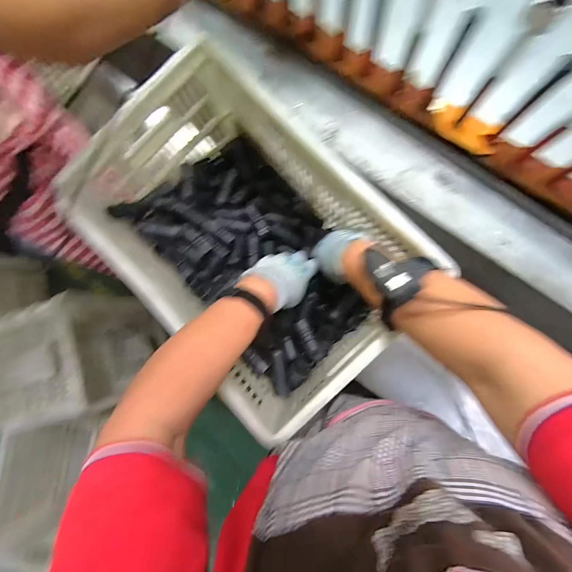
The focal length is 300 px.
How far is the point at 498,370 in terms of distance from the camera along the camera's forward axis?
0.763ft

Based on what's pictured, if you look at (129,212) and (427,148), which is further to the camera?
(129,212)

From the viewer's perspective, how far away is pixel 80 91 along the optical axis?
69.5cm

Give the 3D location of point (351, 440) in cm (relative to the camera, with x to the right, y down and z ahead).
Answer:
(6.2, 14.7, 28.8)

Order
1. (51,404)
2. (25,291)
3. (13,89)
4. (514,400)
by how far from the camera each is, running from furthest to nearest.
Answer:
1. (25,291)
2. (51,404)
3. (13,89)
4. (514,400)

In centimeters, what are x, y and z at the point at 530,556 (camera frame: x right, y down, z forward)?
(12.2, 13.5, 15.1)

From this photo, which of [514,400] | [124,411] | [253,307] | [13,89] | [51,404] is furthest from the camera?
[51,404]

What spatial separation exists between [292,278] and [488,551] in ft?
1.06

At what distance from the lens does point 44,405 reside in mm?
836

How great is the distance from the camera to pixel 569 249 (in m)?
0.42

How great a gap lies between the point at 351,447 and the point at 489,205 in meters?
0.39

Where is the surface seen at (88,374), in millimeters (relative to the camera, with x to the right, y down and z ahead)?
(-854, 381, 1314)

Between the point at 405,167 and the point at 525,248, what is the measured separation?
0.21 m

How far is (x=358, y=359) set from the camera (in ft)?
1.20

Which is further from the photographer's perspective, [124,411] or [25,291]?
[25,291]

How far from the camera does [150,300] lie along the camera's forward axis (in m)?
0.40

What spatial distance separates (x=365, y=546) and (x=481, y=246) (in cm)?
41.7

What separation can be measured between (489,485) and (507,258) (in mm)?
353

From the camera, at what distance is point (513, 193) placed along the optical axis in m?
0.43

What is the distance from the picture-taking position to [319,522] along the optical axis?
200 mm

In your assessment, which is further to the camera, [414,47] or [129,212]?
[129,212]

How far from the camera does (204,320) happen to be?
333mm

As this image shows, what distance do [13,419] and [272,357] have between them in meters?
0.85
